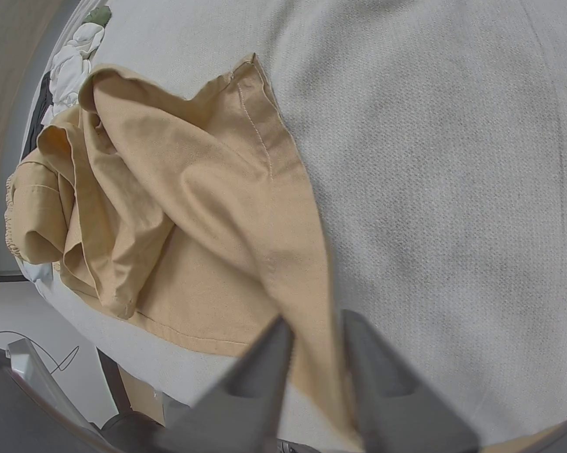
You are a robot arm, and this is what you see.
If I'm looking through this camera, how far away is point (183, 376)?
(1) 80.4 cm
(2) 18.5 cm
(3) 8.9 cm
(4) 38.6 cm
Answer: 2
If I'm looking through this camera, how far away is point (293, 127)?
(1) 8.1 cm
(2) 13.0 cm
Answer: 2
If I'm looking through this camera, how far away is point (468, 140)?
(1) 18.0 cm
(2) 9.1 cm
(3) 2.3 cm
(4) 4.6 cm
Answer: 2
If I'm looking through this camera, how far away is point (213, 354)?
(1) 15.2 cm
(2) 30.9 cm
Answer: 1
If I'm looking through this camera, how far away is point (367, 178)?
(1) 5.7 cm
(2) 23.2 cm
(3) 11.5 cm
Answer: 3
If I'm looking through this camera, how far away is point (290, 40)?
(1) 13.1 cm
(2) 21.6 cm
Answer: 1
